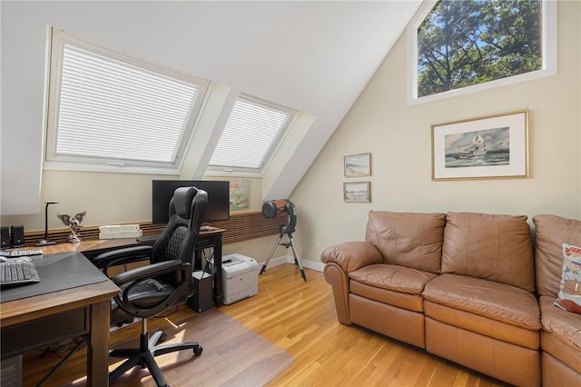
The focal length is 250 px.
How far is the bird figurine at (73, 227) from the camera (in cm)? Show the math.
Edge pixels: (76, 214), (75, 243)
Physical span ≈ 24.9 cm
Apparent span = sqrt((76 - 75)^2 + (243 - 214)^2) = 29 px
Distance = focal length * physical span / apparent span = 250 * 24.9 / 29 = 214.7 cm
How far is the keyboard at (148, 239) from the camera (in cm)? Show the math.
Edge pixels: (136, 239), (158, 237)
Physical span ≈ 20.7 cm
Apparent span = sqrt((158 - 136)^2 + (239 - 237)^2) = 22 px
Distance = focal length * physical span / apparent span = 250 * 20.7 / 22 = 235.2 cm
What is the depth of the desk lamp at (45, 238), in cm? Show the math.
Edge pixels: (48, 200), (45, 245)
Physical span ≈ 37.0 cm
Apparent span = sqrt((48 - 45)^2 + (245 - 200)^2) = 45 px
Distance = focal length * physical span / apparent span = 250 * 37.0 / 45 = 205.6 cm
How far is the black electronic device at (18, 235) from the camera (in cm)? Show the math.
Edge pixels: (17, 225), (17, 246)
Physical span ≈ 16.3 cm
Apparent span = 246 - 225 = 21 px
Distance = focal length * physical span / apparent span = 250 * 16.3 / 21 = 194.0 cm
